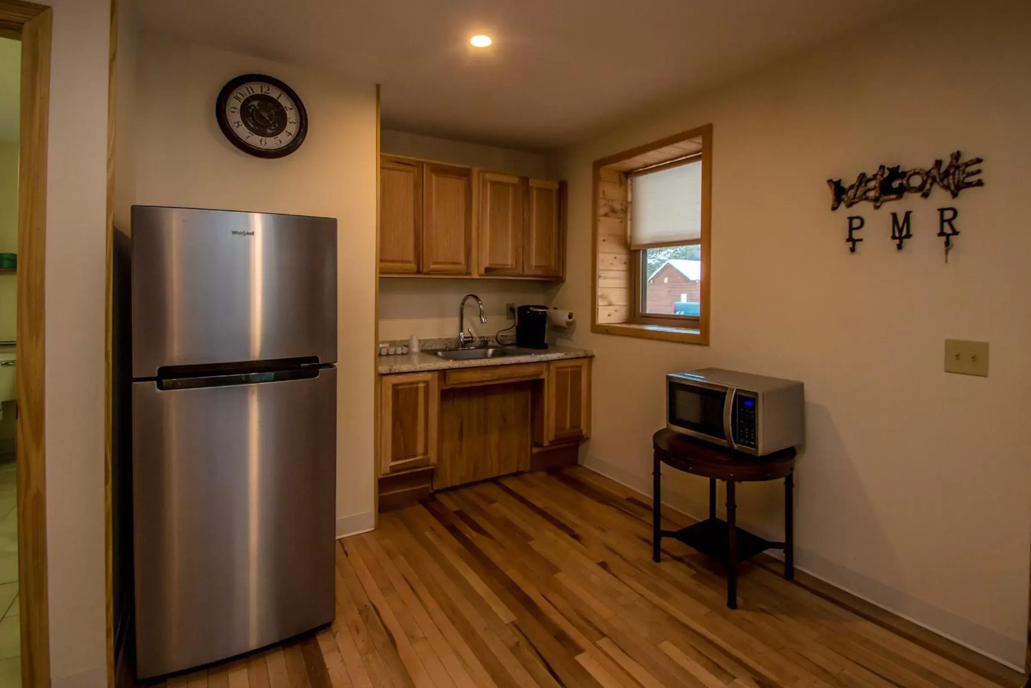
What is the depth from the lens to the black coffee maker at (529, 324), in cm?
399.4
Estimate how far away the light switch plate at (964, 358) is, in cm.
196.9
